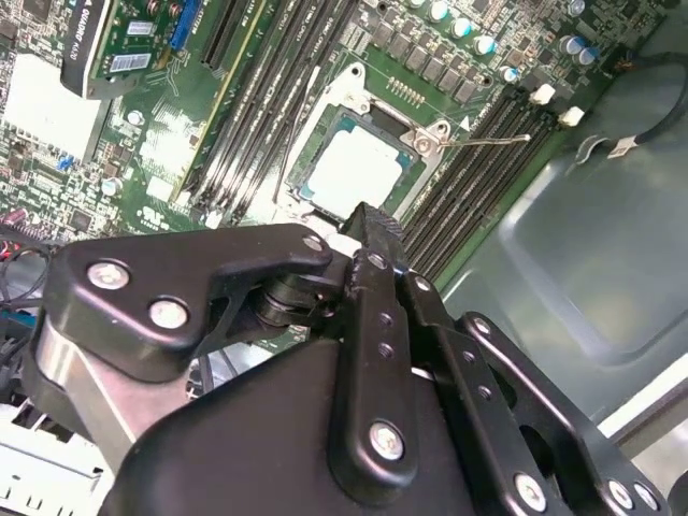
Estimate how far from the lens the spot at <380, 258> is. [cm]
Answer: 13.2 centimeters.
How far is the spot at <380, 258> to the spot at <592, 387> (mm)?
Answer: 93 millimeters.
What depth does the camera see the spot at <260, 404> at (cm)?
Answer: 6.8 centimeters.
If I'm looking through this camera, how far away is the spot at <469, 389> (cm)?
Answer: 8.6 centimeters.
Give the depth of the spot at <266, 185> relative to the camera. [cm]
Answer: 25.3 centimeters.
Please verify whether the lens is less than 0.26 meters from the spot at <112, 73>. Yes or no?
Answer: Yes.
